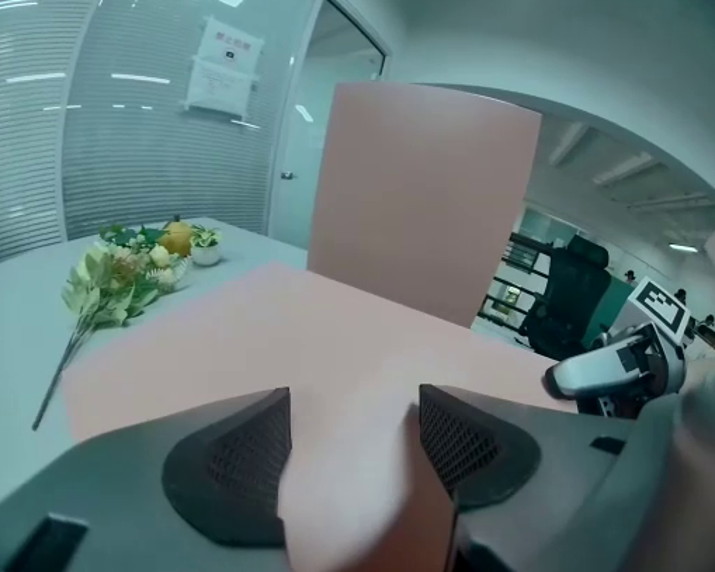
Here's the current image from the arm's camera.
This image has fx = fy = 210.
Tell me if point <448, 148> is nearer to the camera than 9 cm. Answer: No.
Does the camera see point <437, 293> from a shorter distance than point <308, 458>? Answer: No.
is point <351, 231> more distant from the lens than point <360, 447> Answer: Yes.
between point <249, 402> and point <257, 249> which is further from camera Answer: point <257, 249>
